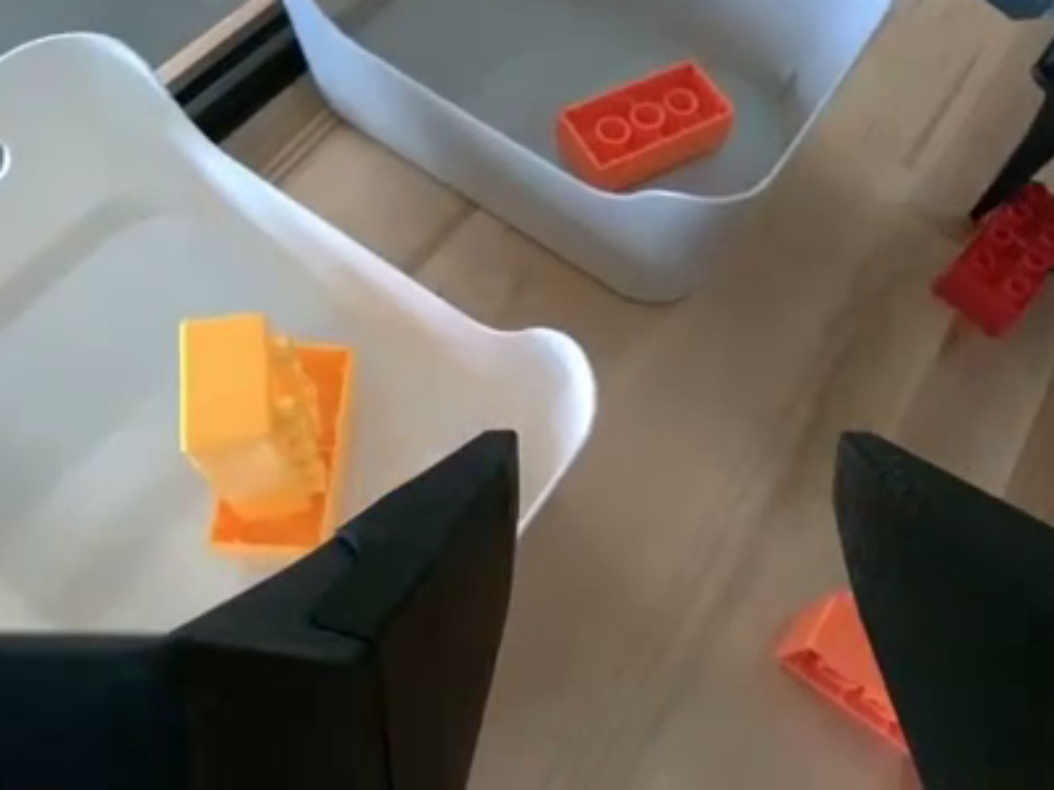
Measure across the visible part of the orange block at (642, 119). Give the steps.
Actual size ≈ 3.9 cm
Edges: (628, 83), (662, 171)
Apparent size = √((662 − 628)² + (171 − 83)²) = 94 px
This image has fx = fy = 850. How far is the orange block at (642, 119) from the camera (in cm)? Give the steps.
Depth = focal length × actual size ÷ apparent size = 850 × 3.9 ÷ 94 = 35.3 cm
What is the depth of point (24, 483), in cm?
25.8
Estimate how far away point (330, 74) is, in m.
0.31
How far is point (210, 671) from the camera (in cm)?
3.6
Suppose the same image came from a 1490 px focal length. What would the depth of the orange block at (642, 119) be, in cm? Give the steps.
Depth = focal length × actual size ÷ apparent size = 1490 × 3.9 ÷ 94 = 61.8 cm
